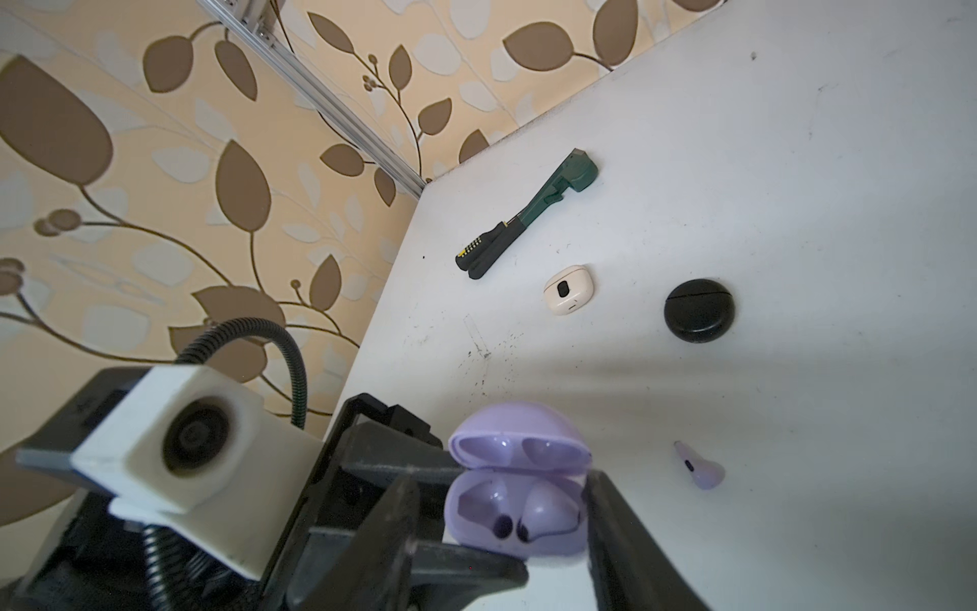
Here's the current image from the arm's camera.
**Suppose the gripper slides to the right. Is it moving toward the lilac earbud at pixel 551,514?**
Yep.

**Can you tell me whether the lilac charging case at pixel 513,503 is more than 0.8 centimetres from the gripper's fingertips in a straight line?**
Yep.

